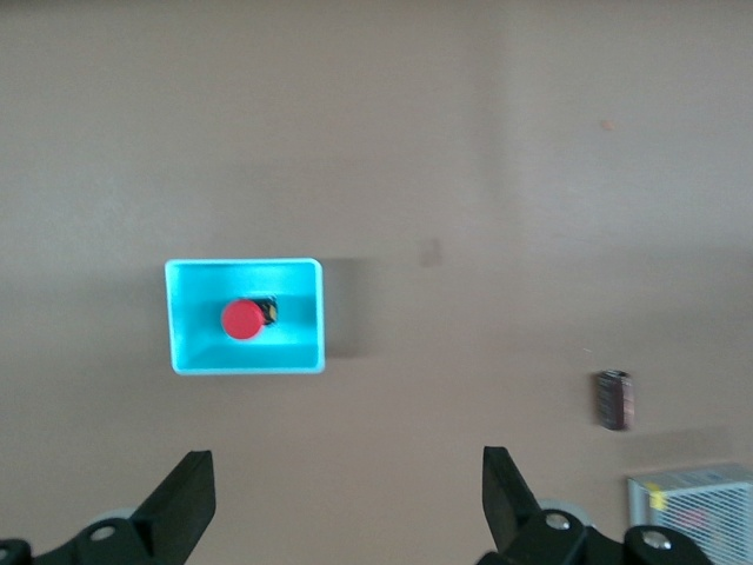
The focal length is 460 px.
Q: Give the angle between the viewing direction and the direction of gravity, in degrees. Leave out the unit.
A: 6
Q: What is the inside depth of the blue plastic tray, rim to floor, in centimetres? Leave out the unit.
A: 6.8
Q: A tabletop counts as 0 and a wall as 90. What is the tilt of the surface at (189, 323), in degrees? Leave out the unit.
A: 85
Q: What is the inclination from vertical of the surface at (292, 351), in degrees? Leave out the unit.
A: 8
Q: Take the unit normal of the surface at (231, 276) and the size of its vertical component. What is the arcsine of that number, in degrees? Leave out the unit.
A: 89
